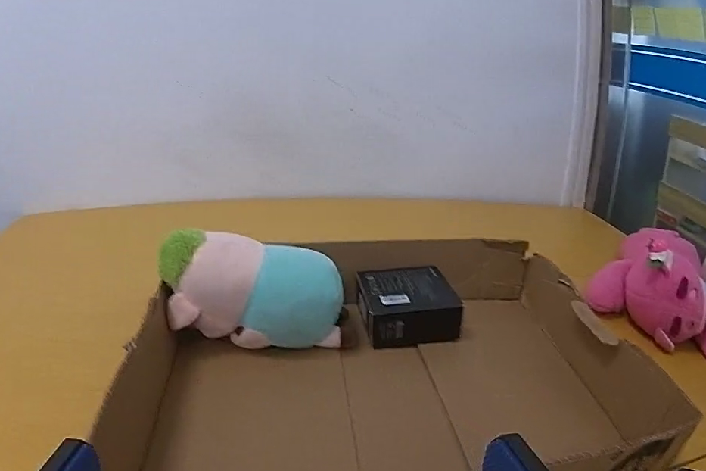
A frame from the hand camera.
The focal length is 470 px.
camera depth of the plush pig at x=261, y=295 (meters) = 0.427
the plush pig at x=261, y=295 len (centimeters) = 16.8
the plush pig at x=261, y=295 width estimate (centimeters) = 10.3
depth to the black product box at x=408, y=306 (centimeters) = 45.9
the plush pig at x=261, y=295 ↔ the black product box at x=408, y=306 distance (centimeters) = 15.0
